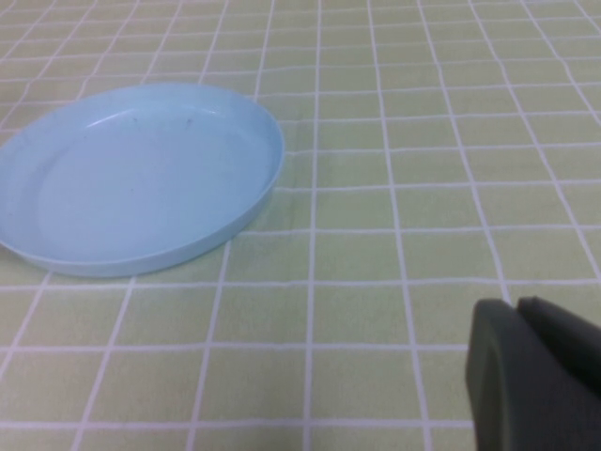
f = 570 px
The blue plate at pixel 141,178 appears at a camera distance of 40.6 cm.
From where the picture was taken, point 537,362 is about 9.1 cm away.
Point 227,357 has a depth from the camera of 28.5 cm.
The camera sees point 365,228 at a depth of 35.5 cm.
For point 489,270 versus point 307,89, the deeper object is point 307,89.
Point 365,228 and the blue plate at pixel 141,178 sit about 16.6 cm from each other.
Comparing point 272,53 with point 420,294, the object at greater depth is point 272,53.
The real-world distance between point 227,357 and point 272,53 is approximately 36.9 cm.
